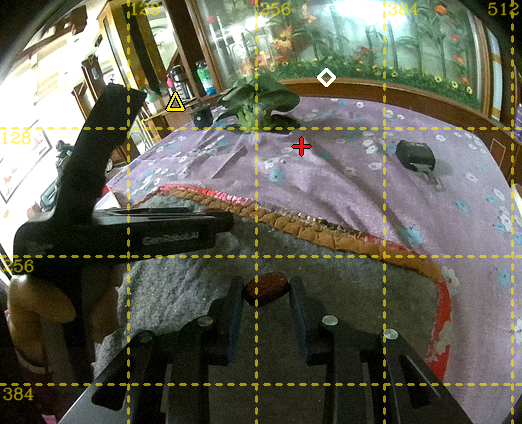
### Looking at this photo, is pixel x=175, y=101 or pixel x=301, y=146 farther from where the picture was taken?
pixel x=175, y=101

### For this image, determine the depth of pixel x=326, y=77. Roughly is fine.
around 88 cm

